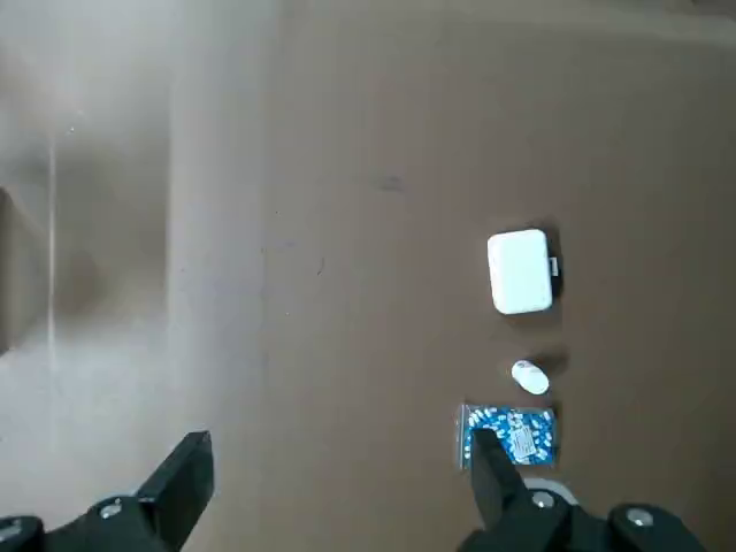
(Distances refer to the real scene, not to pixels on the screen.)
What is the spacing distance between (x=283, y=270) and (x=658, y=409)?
0.57m

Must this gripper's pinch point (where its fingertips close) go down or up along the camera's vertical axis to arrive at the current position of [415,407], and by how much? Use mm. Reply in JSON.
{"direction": "down", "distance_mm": 131}

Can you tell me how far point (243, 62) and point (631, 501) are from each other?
2.737 ft

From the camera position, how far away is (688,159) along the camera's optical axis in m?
0.61

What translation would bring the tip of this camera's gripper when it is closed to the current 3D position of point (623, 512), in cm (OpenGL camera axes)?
(6.2, 0.6, 6.3)

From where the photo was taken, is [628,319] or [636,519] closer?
[636,519]

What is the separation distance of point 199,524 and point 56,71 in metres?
0.66

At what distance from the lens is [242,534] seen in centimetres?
64.6

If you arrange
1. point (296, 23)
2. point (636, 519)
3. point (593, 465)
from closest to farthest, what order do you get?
point (636, 519) < point (296, 23) < point (593, 465)

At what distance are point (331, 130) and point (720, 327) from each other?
616 millimetres

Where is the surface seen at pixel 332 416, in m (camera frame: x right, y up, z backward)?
(-0.052, -0.198, -0.635)

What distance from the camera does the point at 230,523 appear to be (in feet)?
2.12

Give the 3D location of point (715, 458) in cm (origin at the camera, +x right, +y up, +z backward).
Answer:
(50.5, -26.3, -64.5)

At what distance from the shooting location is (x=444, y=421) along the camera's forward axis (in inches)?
25.08

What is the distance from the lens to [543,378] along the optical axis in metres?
0.58

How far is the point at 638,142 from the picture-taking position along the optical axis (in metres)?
0.61

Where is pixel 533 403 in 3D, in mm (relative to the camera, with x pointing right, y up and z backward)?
(234, -179, -636)

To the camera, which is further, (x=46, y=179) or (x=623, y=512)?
(x=46, y=179)

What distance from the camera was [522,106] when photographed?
0.61m

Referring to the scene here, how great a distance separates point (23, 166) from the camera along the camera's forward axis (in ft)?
1.99

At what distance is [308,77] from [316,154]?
0.340ft

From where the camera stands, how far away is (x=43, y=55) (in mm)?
595

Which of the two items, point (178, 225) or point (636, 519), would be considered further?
point (178, 225)

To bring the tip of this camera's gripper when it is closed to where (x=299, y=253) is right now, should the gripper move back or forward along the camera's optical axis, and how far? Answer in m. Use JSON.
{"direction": "forward", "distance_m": 0.462}

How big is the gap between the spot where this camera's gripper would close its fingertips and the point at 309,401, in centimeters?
49.9

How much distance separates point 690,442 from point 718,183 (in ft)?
1.22

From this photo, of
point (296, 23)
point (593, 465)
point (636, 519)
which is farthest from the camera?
point (593, 465)
